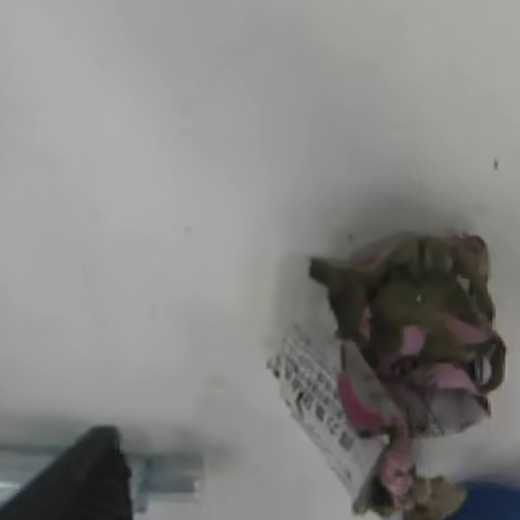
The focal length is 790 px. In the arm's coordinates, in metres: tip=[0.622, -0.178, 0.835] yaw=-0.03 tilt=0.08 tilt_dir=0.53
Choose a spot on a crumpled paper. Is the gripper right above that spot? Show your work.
Crumpled paper: pixel (413, 353)
Spot straight below the gripper: (315, 375)
Error right in the image ≈ 0.018 m
Error up in the image ≈ 0.004 m
Image right, in the arm's axes = (cos(yaw), sin(yaw)) = (cos(-0.03), sin(-0.03)) = (1.000, -0.030)
Image up, in the arm's axes = (-sin(yaw), cos(yaw)) = (0.030, 1.000)
Move = error right × image right + error up × image up = 0.018 × (1.000, -0.030) + 0.004 × (0.030, 1.000) = (0.018, 0.003) m
Target = tip + move = (0.622, -0.178) + (0.018, 0.003) = (0.640, -0.175) m
Length of the move = √(0.018² + 0.003²) = 0.018 m
Lined up (within 0.02 m)? 0.018 < 0.02, so yes
